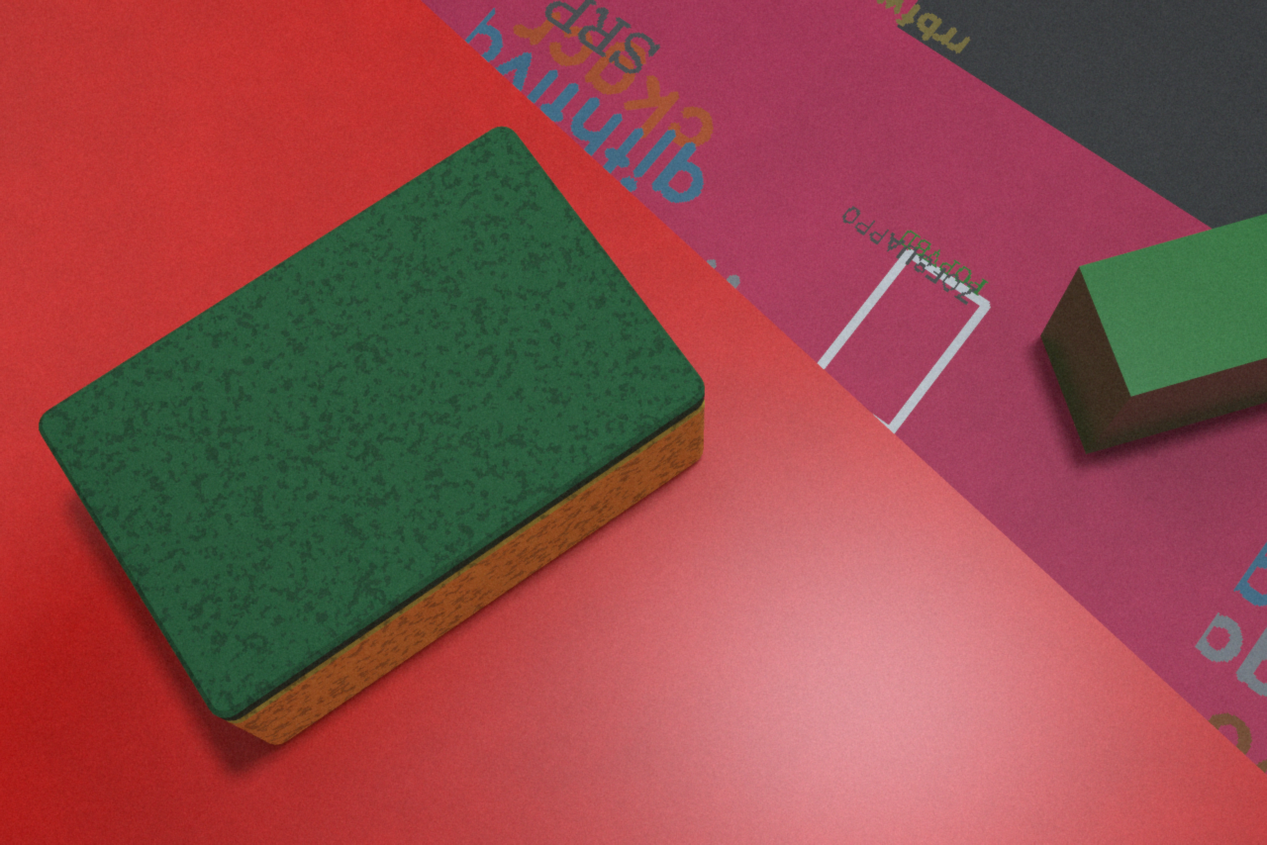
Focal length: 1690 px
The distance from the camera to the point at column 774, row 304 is 35 cm.
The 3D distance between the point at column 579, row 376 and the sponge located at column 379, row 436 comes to 4 cm.
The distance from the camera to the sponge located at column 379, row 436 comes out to 30 cm.
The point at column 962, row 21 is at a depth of 37 cm.
